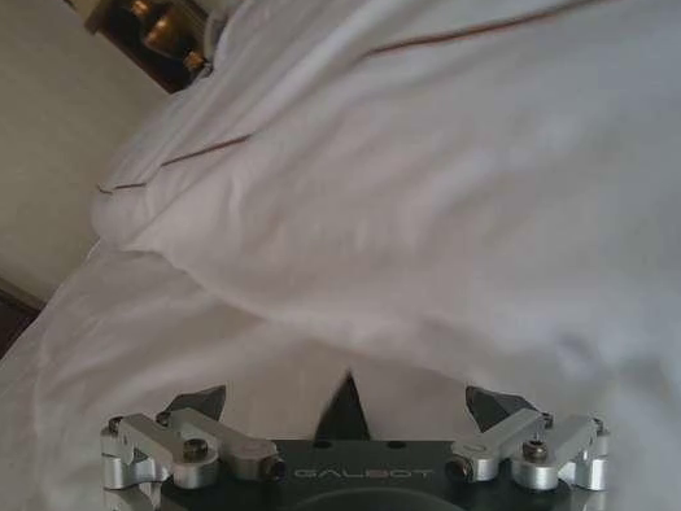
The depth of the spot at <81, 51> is three hundred twelve centimetres.
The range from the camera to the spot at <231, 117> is fifty centimetres.
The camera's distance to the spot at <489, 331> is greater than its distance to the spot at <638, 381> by four centimetres.
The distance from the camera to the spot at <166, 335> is fifty-two centimetres.
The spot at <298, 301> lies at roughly thirty-three centimetres from the camera.
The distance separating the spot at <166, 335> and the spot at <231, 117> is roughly twenty-three centimetres.
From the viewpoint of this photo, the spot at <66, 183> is three hundred twelve centimetres away.
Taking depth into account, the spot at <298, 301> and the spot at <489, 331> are fifteen centimetres apart.
